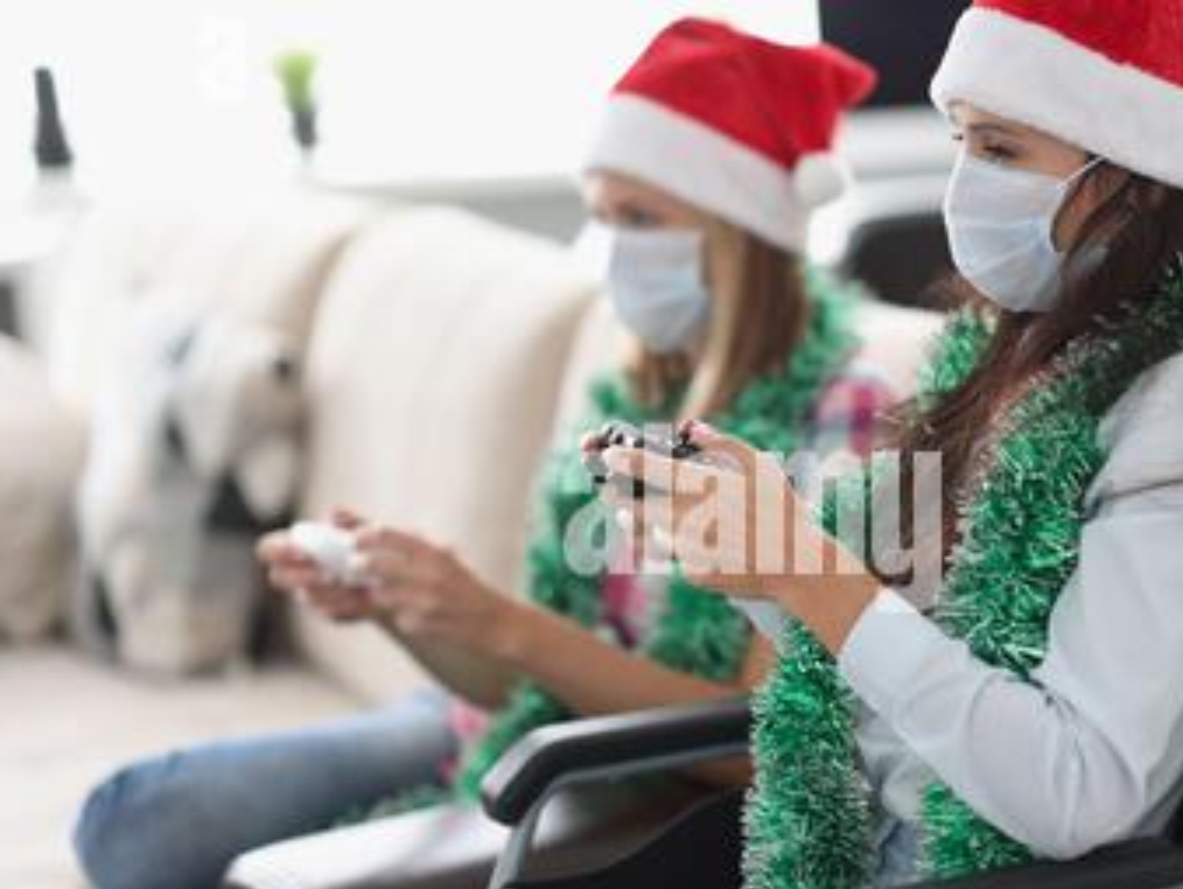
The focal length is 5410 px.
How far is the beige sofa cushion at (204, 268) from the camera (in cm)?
643.0
